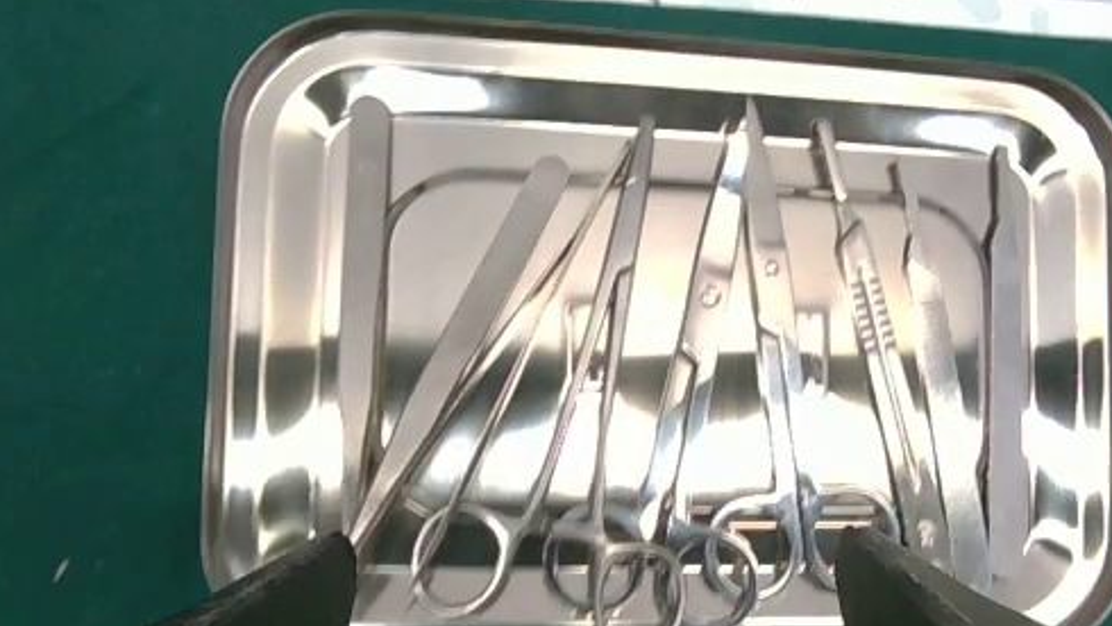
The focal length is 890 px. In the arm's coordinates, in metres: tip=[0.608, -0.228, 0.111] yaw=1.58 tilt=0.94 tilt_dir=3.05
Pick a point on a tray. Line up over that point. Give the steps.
Tray: at (382, 137)
Spot straight below the gripper: (568, 523)
Error right in the image ≈ -0.049 m
Error up in the image ≈ 0.100 m
Image right, in the arm's axes = (cos(yaw), sin(yaw)) = (cos(1.58), sin(1.58)) = (-0.009, 1.000)
Image up, in the arm's axes = (-sin(yaw), cos(yaw)) = (-1.000, -0.009)
Move = error right × image right + error up × image up = -0.049 × (-0.009, 1.000) + 0.100 × (-1.000, -0.009) = (-0.100, -0.050) m
Target = tip + move = (0.608, -0.228) + (-0.100, -0.050) = (0.508, -0.278) m
Length of the move = √((-0.100)² + (-0.050)²) = 0.112 m
Already lined up (within 0.02 m)? 0.112 ≥ 0.02, so no
